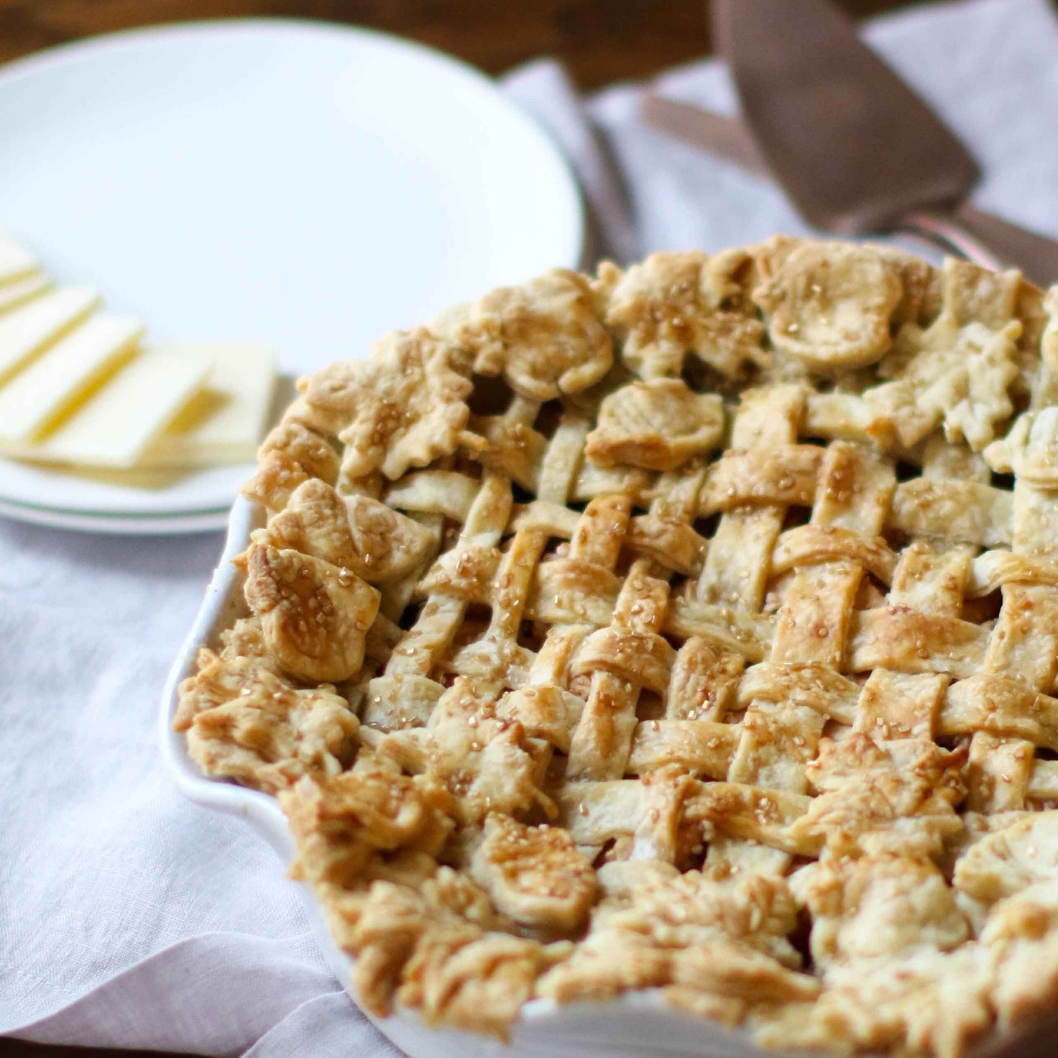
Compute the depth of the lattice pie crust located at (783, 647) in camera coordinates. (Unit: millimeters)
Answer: 554 millimetres
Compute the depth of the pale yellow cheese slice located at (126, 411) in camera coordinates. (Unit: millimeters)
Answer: 663 millimetres
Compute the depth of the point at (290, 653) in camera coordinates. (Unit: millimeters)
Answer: 536 millimetres
